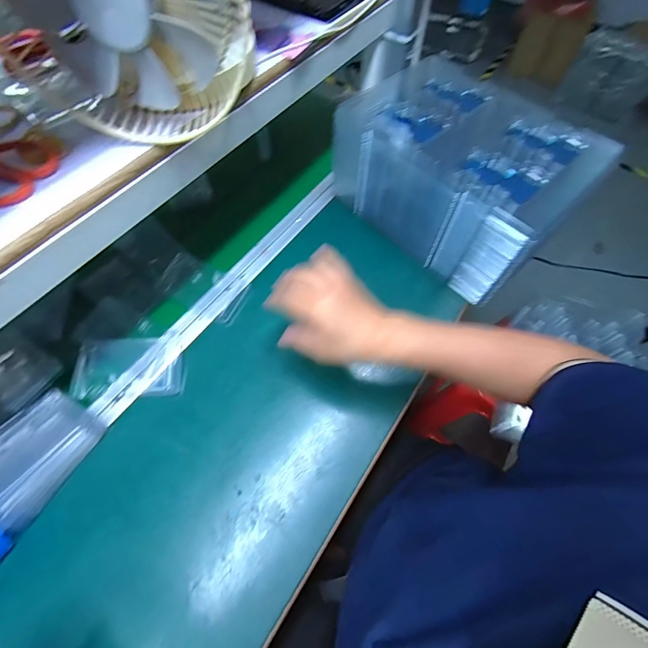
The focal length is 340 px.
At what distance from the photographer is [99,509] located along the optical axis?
0.39 m

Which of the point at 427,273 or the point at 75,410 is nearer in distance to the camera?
the point at 75,410

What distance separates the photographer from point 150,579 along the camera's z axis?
361 millimetres

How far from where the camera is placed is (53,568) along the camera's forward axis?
1.189ft

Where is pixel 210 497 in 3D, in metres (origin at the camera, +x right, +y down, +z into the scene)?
(-0.133, 0.204, 0.394)

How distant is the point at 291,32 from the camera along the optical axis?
0.45m

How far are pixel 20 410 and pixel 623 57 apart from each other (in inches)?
108.69

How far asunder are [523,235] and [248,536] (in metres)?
0.47

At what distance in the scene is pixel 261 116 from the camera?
0.42m

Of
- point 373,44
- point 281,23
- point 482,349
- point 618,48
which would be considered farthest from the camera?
point 618,48

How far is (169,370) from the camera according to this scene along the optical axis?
17.65 inches

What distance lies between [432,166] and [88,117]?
0.38 meters

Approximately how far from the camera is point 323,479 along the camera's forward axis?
0.40 metres

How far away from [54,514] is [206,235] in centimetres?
53.1

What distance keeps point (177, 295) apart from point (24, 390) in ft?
0.71

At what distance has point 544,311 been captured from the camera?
0.72 meters

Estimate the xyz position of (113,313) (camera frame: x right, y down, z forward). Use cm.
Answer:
(-30.2, -1.5, 48.0)

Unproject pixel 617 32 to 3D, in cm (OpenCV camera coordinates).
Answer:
(153.2, -152.0, 175.2)

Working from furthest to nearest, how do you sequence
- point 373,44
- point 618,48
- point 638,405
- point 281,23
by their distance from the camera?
point 618,48 → point 373,44 → point 281,23 → point 638,405

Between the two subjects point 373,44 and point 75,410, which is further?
point 373,44

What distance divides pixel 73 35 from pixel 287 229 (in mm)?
346

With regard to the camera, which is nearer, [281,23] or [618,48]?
[281,23]

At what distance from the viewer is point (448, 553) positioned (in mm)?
236
